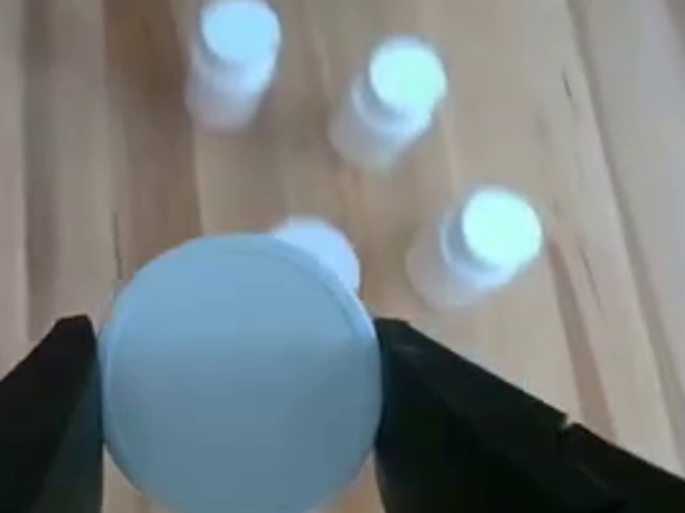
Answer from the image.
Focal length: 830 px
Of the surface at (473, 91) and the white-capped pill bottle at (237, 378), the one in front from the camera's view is the white-capped pill bottle at (237, 378).
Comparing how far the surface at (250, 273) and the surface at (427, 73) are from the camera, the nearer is the surface at (250, 273).
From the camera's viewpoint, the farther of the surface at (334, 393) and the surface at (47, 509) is the surface at (334, 393).
